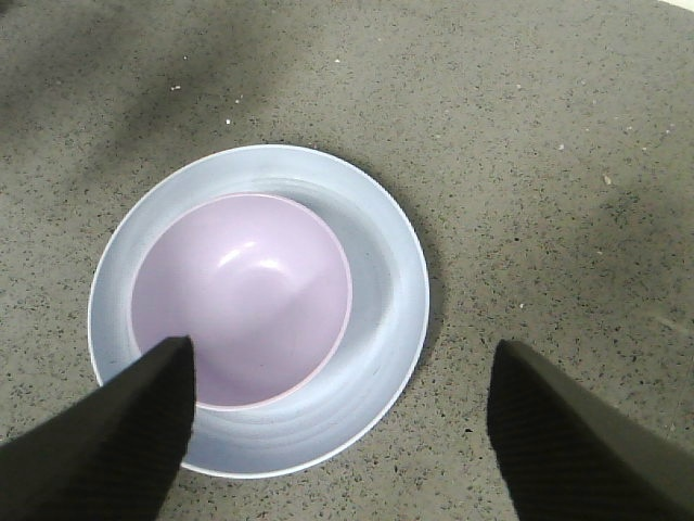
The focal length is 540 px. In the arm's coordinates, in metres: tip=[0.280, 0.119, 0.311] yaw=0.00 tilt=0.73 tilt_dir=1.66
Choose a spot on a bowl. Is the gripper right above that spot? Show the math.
Bowl: at (246, 274)
Where the gripper would land: (368, 418)
Error right in the picture ~ -0.086 m
Error up in the picture ~ 0.097 m
Picture right, in the arm's axes = (cos(yaw), sin(yaw)) = (cos(0.00), sin(0.00)) = (1.000, 0.000)
Picture up, in the arm's axes = (-sin(yaw), cos(yaw)) = (0.000, 1.000)
Move = error right * picture right + error up * picture up = -0.086 * (1.000, 0.000) + 0.097 * (0.000, 1.000) = (-0.086, 0.097) m
New position = tip + move = (0.280, 0.119) + (-0.086, 0.097) = (0.194, 0.216) m
Length of the move = sqrt((-0.086)**2 + 0.097**2) = 0.130 m
Lined up (within 0.02 m)? 0.130 >= 0.02, so no
